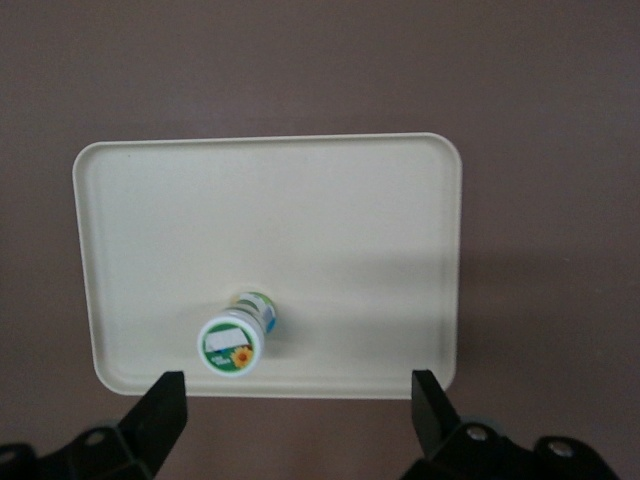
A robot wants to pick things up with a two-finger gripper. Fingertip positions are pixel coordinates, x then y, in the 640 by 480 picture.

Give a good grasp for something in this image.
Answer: [[202, 310], [272, 358]]

